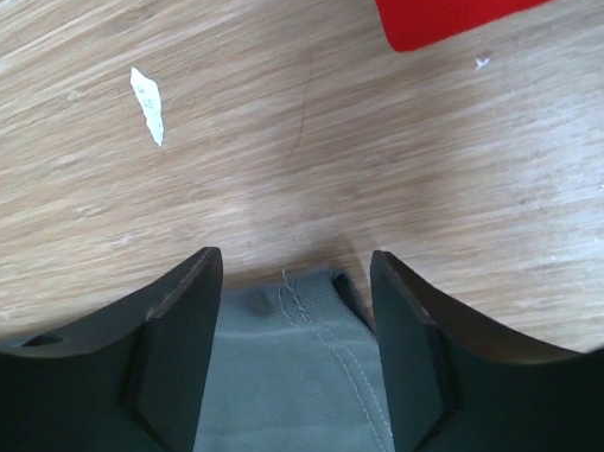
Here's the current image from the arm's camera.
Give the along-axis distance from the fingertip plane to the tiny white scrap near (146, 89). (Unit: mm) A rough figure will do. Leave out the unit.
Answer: 60
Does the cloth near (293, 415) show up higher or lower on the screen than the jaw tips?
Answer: lower
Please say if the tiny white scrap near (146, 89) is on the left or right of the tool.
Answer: left
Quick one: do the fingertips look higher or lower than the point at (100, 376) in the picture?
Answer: higher
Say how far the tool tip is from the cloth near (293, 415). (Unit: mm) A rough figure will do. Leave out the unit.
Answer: 95
